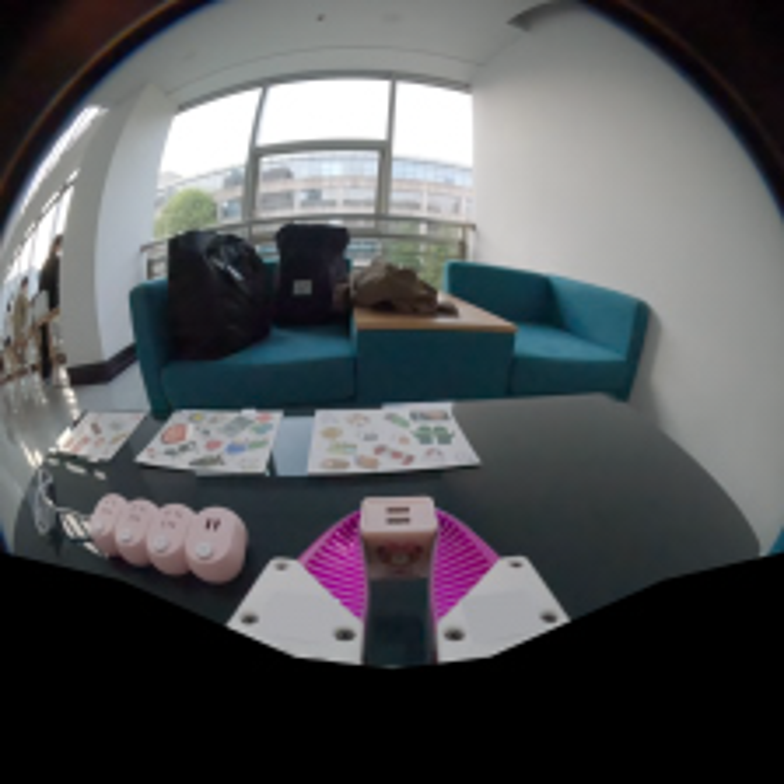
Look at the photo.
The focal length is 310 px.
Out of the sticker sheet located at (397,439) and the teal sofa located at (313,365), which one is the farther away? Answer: The teal sofa
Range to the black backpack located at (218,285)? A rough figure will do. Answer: 724 millimeters
